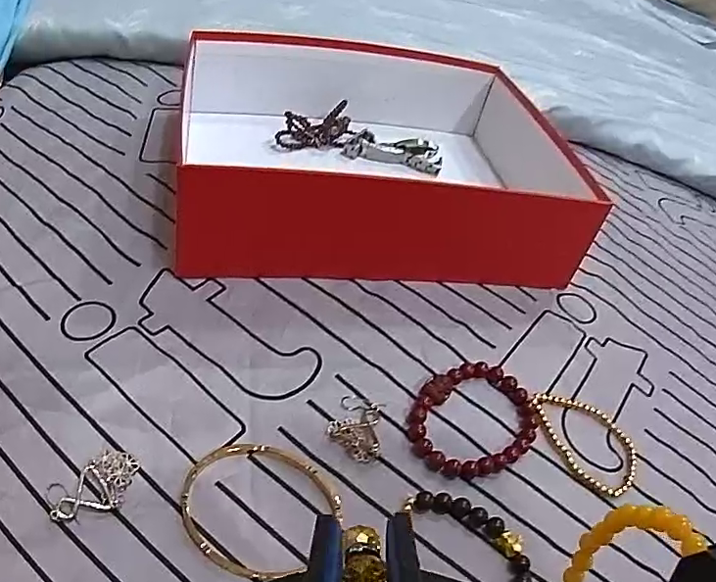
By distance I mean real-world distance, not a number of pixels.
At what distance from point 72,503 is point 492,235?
23.6cm

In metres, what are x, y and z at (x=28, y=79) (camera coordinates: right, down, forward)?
(-0.264, -0.180, 0.418)

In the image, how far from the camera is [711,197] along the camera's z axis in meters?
0.551

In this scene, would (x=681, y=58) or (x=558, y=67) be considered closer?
(x=558, y=67)

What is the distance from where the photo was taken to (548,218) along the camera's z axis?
30.9 cm

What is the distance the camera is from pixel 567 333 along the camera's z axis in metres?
0.324

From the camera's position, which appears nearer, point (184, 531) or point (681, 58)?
point (184, 531)

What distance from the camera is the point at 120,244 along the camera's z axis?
0.992 ft

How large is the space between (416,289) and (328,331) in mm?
61

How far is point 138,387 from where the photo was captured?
24.2 centimetres

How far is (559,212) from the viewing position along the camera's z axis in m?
0.308

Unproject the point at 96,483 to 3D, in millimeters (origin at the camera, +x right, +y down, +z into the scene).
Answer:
(-101, 71, 208)

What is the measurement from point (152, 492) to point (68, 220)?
0.171 m

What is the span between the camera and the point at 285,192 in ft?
0.881

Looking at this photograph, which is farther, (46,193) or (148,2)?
(148,2)

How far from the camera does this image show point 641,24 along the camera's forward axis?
96.8 centimetres

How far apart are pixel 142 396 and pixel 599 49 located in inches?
28.24

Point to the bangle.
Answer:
(255,511)
